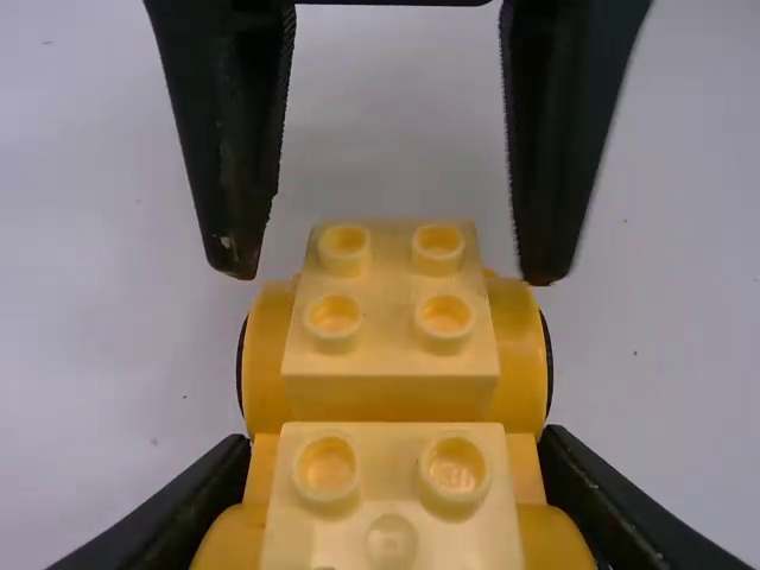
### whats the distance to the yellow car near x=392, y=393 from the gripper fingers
Straight-line range from the fingertips to the yellow car near x=392, y=393: 0.028 metres.

